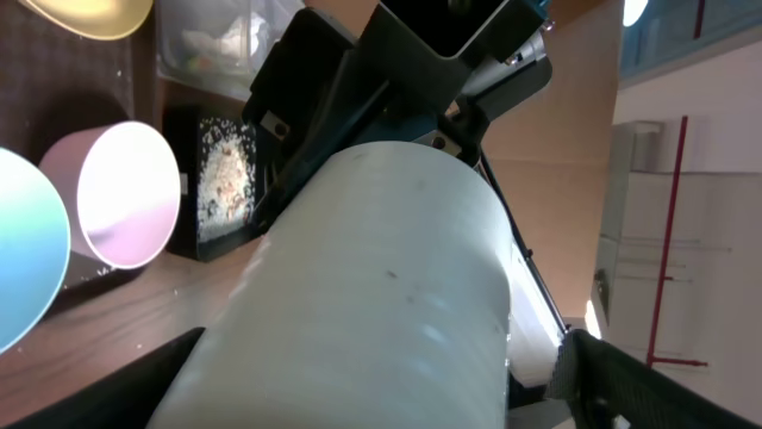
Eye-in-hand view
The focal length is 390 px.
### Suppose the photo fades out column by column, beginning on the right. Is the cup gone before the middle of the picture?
no

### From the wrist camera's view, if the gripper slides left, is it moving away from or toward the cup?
toward

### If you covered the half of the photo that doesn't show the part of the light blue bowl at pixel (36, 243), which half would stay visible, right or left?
left

